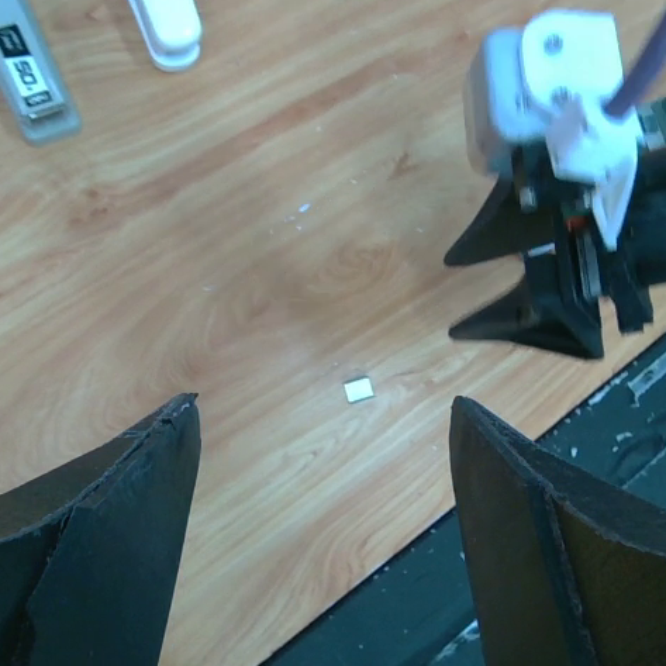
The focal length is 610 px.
does the tool need to go right to center on the tiny white chip @ (356, 390) Answer: yes
The tiny white chip @ (356, 390) — how far ahead of the fingertips along the approach axis, in centimetres? Number only. Answer: 13.1
